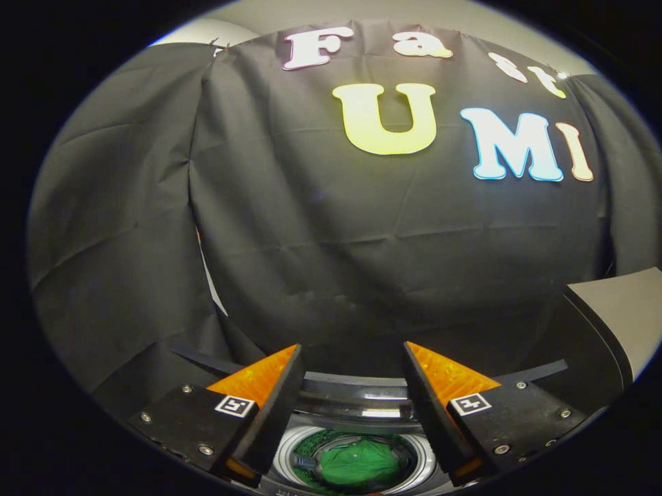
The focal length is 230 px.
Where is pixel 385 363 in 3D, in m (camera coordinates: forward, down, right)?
(0.741, 0.507, 0.195)

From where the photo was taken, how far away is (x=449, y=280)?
63.8 centimetres

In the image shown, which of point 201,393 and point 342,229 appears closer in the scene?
point 201,393

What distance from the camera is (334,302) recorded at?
2.305 ft

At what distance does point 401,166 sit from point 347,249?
325mm

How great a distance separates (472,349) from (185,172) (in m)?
1.248

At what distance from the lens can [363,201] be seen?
625 mm

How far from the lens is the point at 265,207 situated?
2.075 feet

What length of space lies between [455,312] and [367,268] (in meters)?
0.360

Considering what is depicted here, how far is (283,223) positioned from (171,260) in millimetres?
365

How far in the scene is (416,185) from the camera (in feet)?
1.971

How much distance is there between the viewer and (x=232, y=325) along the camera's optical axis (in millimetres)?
701

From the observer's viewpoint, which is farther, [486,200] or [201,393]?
[486,200]

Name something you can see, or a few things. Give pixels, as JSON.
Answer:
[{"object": "open washing machine", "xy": [352, 402]}]

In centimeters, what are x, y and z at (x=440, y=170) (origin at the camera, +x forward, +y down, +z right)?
(57.8, -27.0, 31.6)

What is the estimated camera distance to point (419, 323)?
27.04 inches

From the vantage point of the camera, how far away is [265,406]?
7.3cm
